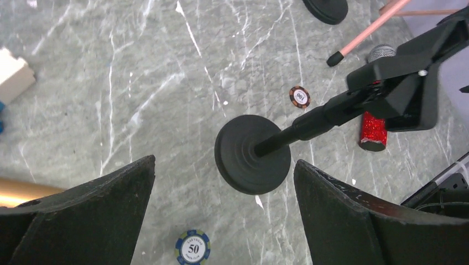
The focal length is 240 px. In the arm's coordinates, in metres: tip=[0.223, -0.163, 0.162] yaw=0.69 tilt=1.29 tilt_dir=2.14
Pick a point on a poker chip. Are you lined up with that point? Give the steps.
Poker chip: at (192, 243)
Spot straight below the gripper: (178, 191)
Gap right in the image ≈ 0.020 m
Gap up in the image ≈ -0.056 m
Image right, in the arm's axes = (cos(yaw), sin(yaw)) = (cos(0.69), sin(0.69)) = (0.771, 0.637)
Image up, in the arm's axes = (-sin(yaw), cos(yaw)) = (-0.637, 0.771)
Move = gap right · image right + gap up · image up = 0.020 · (0.771, 0.637) + (-0.056) · (-0.637, 0.771) = (0.051, -0.030) m
Target = tip + move = (0.223, -0.163) + (0.051, -0.030) = (0.274, -0.193) m
Length of the move = √(0.051² + (-0.030)²) = 0.059 m
Lined up (within 0.02 m)? 0.059 ≥ 0.02, so no
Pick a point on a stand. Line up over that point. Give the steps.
Stand: at (393, 85)
Spot straight below the gripper: (178, 191)
Gap right in the image ≈ 0.078 m
Gap up in the image ≈ 0.038 m
Image right, in the arm's axes = (cos(yaw), sin(yaw)) = (cos(0.69), sin(0.69)) = (0.771, 0.637)
Image up, in the arm's axes = (-sin(yaw), cos(yaw)) = (-0.637, 0.771)
Move = gap right · image right + gap up · image up = 0.078 · (0.771, 0.637) + 0.038 · (-0.637, 0.771) = (0.036, 0.079) m
Target = tip + move = (0.223, -0.163) + (0.036, 0.079) = (0.259, -0.084) m
Length of the move = √(0.036² + 0.079²) = 0.087 m
Lined up before the move (within 0.02 m)? 0.087 ≥ 0.02, so no
